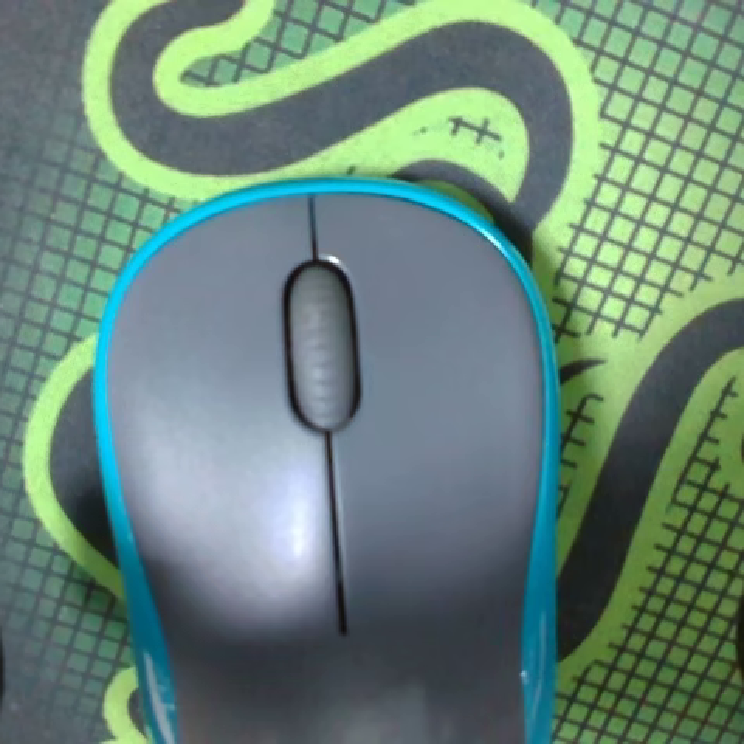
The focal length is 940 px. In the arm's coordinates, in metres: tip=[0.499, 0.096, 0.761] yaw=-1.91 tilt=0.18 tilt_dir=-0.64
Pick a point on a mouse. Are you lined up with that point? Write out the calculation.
Mouse: pixel (327, 388)
Going straight down, the gripper lands at: (359, 606)
Gap right in the image ≈ -0.004 m
Gap up in the image ≈ 0.033 m
Image right, in the arm's axes = (cos(yaw), sin(yaw)) = (cos(-1.91), sin(-1.91)) = (-0.333, -0.943)
Image up, in the arm's axes = (-sin(yaw), cos(yaw)) = (0.943, -0.333)
Move = gap right × image right + gap up × image up = -0.004 × (-0.333, -0.943) + 0.033 × (0.943, -0.333) = (0.032, -0.007) m
New position = tip + move = (0.499, 0.096) + (0.032, -0.007) = (0.531, 0.089) m
Length of the move = √(0.032² + (-0.007)²) = 0.033 m
Lined up (within 0.02 m)? 0.033 ≥ 0.02, so no
